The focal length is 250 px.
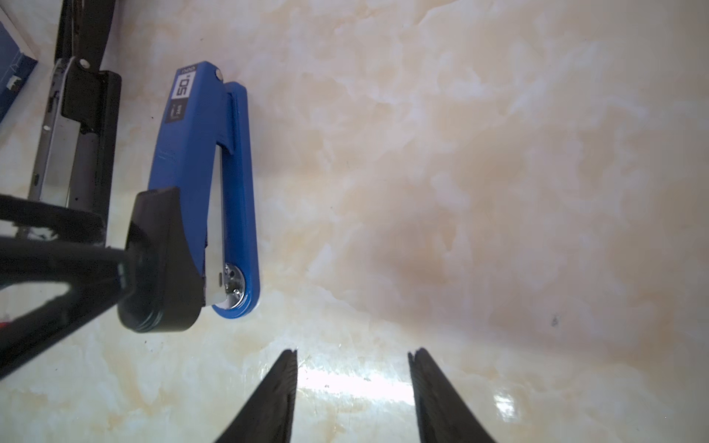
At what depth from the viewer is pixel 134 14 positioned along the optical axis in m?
0.21

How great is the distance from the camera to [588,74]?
13.0 cm

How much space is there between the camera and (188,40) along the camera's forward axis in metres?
0.20

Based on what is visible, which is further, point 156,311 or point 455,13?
point 455,13

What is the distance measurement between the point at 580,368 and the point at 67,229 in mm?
256

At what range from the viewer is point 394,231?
0.15m

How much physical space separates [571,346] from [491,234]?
0.06 meters

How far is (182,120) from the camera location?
137 mm

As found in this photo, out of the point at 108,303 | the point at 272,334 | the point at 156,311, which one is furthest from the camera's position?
the point at 272,334

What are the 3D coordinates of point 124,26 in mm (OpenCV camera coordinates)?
(-198, -159, 215)

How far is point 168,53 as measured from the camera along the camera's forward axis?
0.659ft

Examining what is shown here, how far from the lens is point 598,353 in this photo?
12.2cm

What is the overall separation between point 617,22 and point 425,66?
96 mm

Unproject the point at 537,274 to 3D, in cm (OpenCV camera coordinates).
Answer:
(9.7, 2.6, 13.0)

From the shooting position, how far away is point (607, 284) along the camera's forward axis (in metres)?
0.12

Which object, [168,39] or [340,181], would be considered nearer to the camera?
[340,181]

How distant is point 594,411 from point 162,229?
22.4 centimetres
